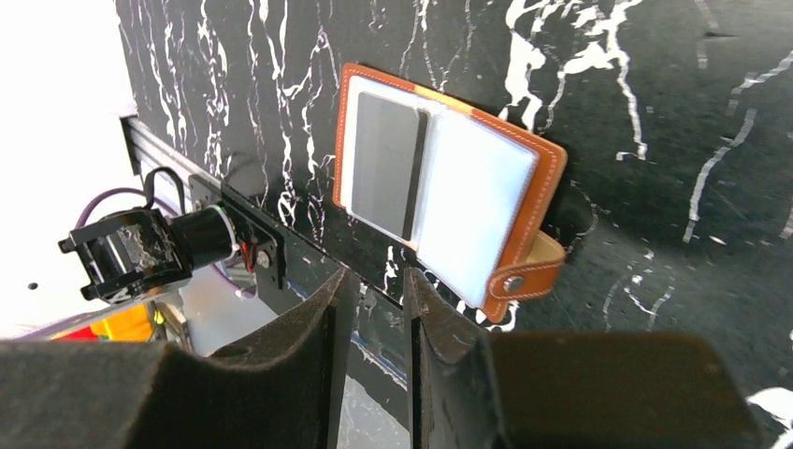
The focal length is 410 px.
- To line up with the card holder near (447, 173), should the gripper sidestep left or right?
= right
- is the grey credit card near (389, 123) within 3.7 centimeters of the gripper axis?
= yes
